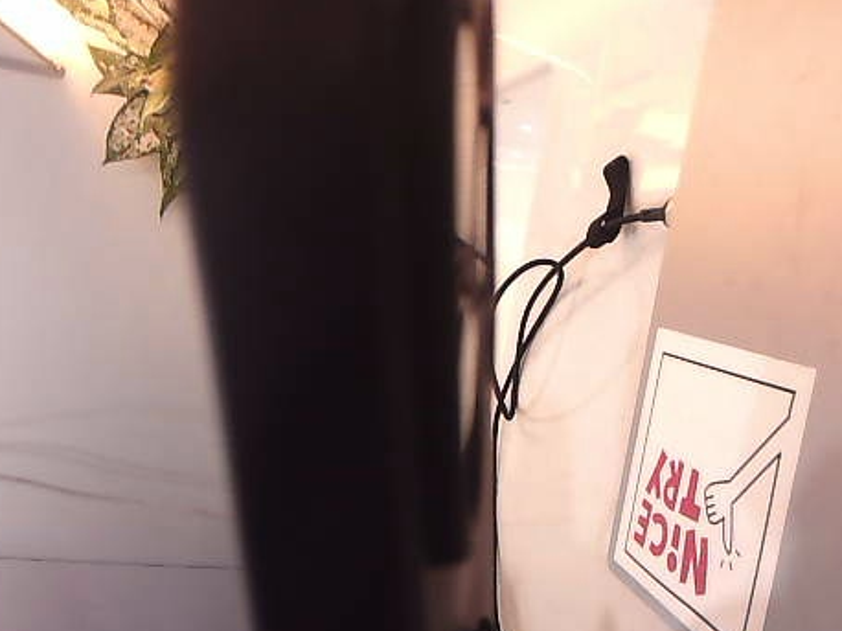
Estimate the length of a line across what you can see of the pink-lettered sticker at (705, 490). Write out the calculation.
Physical span ≈ 9.1 cm
Edges: (679, 622), (735, 348)
Span in the image = √((735 - 679)² + (622 - 348)²) = 280 px
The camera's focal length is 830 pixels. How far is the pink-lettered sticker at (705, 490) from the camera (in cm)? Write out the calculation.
Depth = focal length × physical span / span in the image = 830 × 9.1 / 280 = 27.0 cm
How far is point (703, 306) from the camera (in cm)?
28.5
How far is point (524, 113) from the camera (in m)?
0.572
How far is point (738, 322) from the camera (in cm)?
26.4
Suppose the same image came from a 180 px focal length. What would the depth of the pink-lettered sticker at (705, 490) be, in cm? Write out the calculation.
Depth = focal length × physical span / span in the image = 180 × 9.1 / 280 = 5.8 cm
